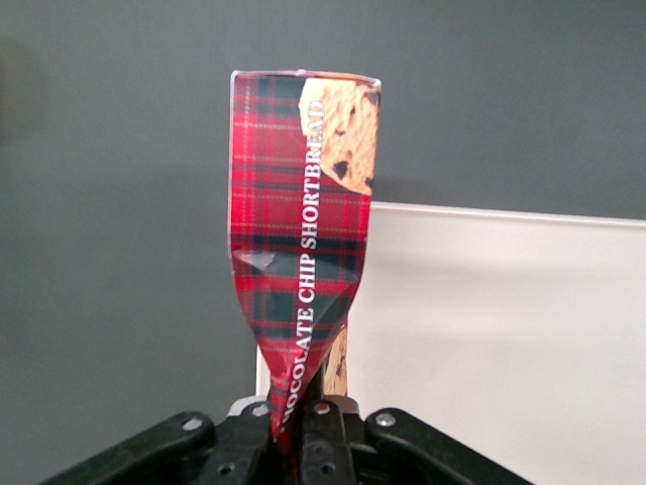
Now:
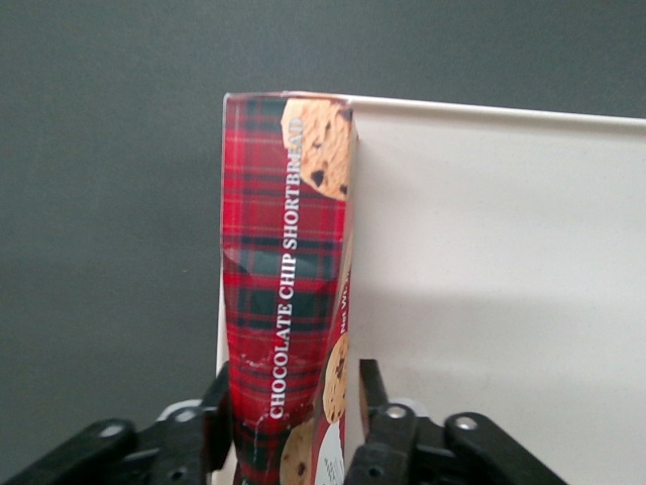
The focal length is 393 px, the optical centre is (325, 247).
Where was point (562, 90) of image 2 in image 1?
[468, 199]
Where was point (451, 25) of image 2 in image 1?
[397, 160]
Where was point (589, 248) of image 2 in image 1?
[487, 296]
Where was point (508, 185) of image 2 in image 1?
[434, 258]
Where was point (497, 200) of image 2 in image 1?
[427, 267]
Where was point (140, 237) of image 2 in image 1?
[204, 292]
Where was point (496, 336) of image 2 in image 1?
[428, 350]
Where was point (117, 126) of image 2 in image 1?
[188, 224]
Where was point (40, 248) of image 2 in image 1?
[142, 298]
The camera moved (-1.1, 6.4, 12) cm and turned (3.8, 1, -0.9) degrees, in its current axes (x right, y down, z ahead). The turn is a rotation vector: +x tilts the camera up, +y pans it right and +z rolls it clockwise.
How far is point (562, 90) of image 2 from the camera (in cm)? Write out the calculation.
Same point in image 1: (468, 199)
Lens distortion: small
Corrected for the turn = (468, 199) rotated by (-3.8, -1, 0.9) degrees = (460, 228)
Disparity in y = 228 - 90 = 138 px
Pixels from centre = 228 - 247 = -19 px
Depth = (focal length · move down - pixels from centre · move ahead) / disparity = (393 · 6.4 - (-19) · 12) / 138 = (2515.2 - (-228)) / 138 = 2743.2 / 138 = 19.9 cm
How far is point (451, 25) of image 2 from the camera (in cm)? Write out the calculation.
Same point in image 1: (397, 160)
Lens distortion: small
Corrected for the turn = (397, 160) rotated by (-3.8, -1, 0.9) degrees = (390, 188)
Disparity in y = 188 - 25 = 163 px
Pixels from centre = 188 - 247 = -59 px
Depth = (focal length · move down - pixels from centre · move ahead) / disparity = (393 · 6.4 - (-59) · 12) / 163 = (2515.2 - (-708)) / 163 = 3223.2 / 163 = 19.8 cm
